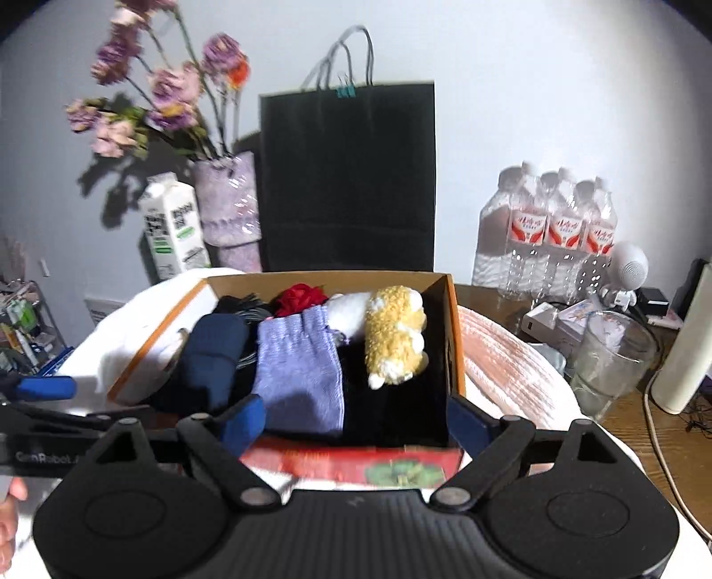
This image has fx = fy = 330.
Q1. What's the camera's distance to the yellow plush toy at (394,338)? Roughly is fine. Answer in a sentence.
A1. The range from the camera to the yellow plush toy at (394,338) is 29 centimeters.

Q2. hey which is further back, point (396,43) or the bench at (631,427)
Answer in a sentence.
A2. Between point (396,43) and the bench at (631,427), the one lying at greater depth is point (396,43).

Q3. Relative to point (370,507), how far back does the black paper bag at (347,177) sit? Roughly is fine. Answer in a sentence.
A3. Relative to the camera, the black paper bag at (347,177) is deeper than point (370,507) by 36 centimeters.

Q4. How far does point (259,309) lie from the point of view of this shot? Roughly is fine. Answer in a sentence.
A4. Looking through the camera, point (259,309) is about 40 centimeters away.

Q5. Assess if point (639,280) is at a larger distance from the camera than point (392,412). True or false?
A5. true

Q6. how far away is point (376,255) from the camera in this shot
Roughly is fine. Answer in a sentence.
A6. The distance between the lens and point (376,255) is 46 centimeters.

